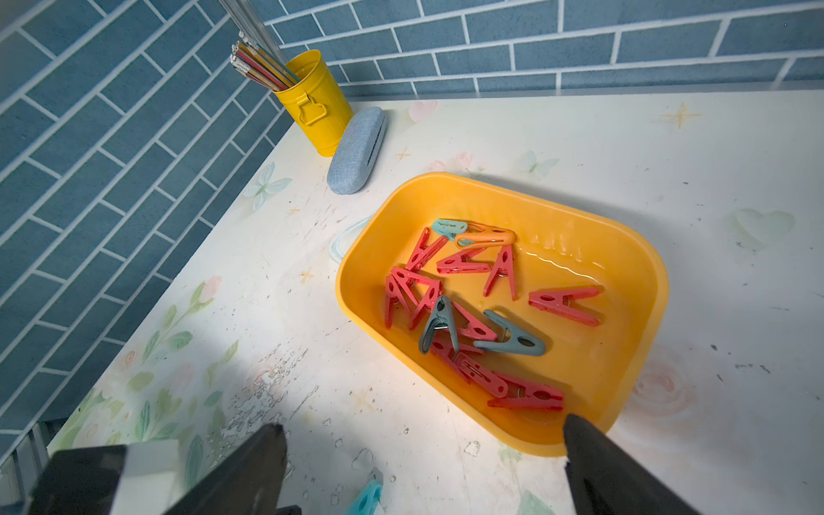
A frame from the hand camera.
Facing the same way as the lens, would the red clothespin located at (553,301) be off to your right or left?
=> right
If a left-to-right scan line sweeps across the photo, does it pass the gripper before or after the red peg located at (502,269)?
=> before
